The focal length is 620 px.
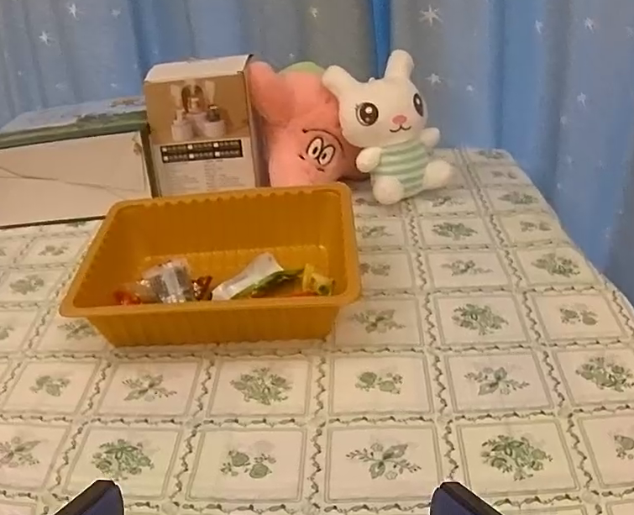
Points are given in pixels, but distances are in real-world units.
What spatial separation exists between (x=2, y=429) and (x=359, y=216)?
0.485 m

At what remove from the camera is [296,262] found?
0.692 metres

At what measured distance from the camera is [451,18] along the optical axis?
35.14 inches

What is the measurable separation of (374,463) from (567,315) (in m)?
0.268

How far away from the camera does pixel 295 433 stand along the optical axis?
0.477 metres

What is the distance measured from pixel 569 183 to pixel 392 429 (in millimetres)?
725

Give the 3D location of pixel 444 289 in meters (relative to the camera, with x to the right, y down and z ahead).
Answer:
(0.131, 0.031, 0.636)

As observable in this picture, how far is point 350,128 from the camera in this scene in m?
0.784

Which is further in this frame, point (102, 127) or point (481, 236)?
point (102, 127)

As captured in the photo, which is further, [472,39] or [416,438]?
[472,39]

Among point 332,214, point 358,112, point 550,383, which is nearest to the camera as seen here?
point 550,383

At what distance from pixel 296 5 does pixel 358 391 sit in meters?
0.696

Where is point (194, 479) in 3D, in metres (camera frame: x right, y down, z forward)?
(-0.091, 0.163, 0.440)

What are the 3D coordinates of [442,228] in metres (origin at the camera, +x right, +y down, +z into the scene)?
(0.151, -0.036, 0.748)

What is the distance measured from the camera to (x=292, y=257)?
2.303 feet

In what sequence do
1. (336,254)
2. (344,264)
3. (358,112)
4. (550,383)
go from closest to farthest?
(550,383) < (344,264) < (336,254) < (358,112)

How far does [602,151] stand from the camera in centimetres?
98.4

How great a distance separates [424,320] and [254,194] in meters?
0.236

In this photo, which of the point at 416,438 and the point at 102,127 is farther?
the point at 102,127

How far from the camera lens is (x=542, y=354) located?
0.539 meters

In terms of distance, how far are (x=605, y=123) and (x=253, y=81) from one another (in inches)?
23.01

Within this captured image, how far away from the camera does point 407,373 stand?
0.532 m

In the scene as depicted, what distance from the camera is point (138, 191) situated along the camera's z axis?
2.695ft
